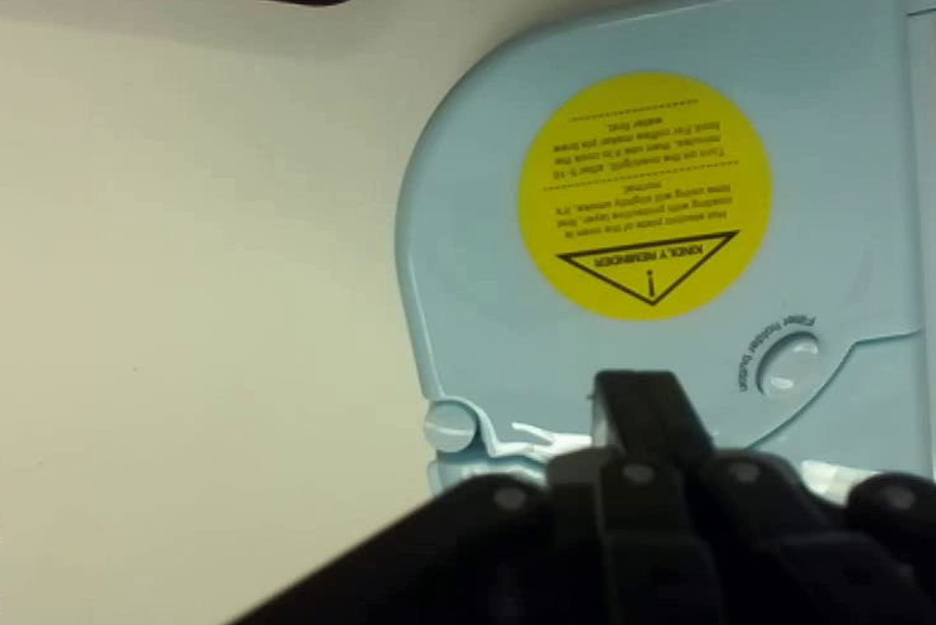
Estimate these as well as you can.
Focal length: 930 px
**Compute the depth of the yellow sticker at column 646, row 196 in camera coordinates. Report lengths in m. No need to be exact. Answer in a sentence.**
Measured from the camera, the yellow sticker at column 646, row 196 is 0.24 m away.

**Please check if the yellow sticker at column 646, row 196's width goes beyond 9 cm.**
No

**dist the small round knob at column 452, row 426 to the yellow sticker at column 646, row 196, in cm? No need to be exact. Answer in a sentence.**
The estimated distance from the yellow sticker at column 646, row 196 to the small round knob at column 452, row 426 is 8 cm.

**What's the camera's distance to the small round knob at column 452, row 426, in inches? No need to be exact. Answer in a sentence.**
The small round knob at column 452, row 426 has a depth from the camera of 10 in.

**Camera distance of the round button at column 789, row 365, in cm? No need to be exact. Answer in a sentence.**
The distance from the camera to the round button at column 789, row 365 is 25 cm.

